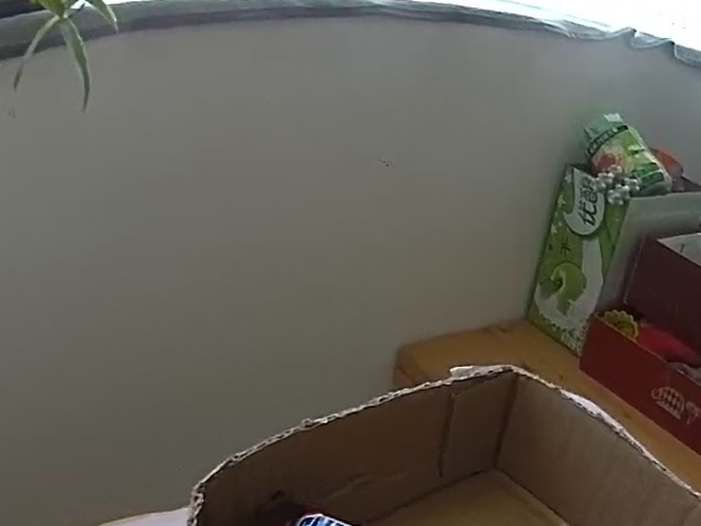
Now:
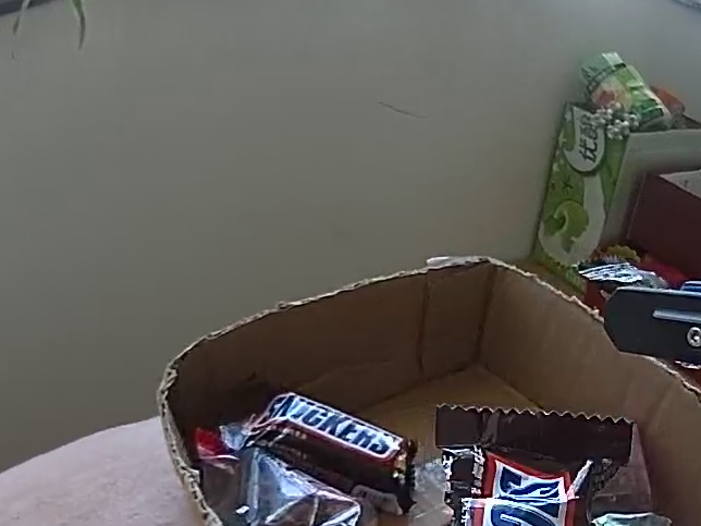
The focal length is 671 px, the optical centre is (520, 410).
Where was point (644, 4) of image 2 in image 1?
[647, 64]
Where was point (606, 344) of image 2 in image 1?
[630, 464]
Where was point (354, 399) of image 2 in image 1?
[375, 508]
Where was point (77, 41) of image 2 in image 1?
[81, 103]
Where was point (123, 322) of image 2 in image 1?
[118, 380]
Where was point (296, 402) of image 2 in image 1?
[324, 524]
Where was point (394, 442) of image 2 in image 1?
out of view
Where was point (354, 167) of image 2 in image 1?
[354, 228]
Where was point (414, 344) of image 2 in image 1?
[434, 453]
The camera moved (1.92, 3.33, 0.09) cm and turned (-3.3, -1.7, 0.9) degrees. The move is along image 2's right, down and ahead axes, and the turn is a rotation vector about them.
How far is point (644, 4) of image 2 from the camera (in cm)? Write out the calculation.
Match in image 1: (647, 64)
Lens distortion: too large to triangulate
Depth ≈ 79.5 cm
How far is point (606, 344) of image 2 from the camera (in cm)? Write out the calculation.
Match in image 1: (630, 464)
Lens distortion: small
Corrected for the turn = (630, 464) rotated by (3.3, 1.7, -0.9) degrees = (651, 424)
Shift in y = 424 − 344 = 80 px
Pixels from centre = 424 − 410 = 14 px
Depth = (focal length × move down − pixels from centre × move ahead) / shift = (671 × 3.33 − 14 × 0.09) / 80 = (2234.43 − 1.26) / 80 = 2233.17 / 80 = 27.9 cm
